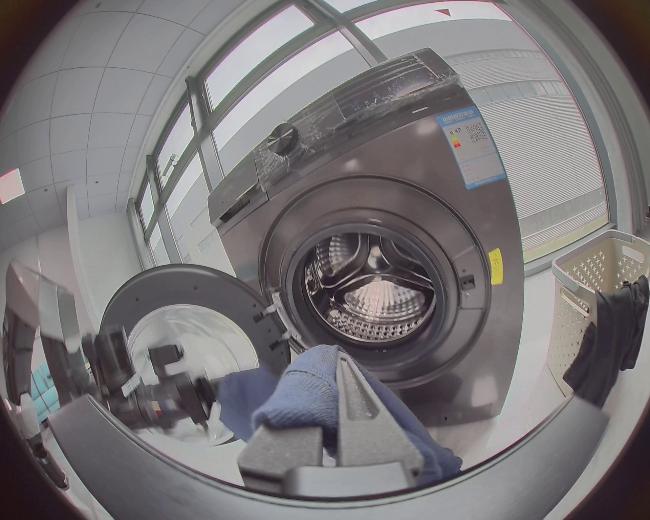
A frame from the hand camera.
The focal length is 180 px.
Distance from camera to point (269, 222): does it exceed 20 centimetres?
Yes.
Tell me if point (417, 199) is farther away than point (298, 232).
No.
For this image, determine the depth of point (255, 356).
34.2 centimetres.
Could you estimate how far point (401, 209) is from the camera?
24.1 centimetres.
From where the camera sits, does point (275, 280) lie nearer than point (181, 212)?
Yes.
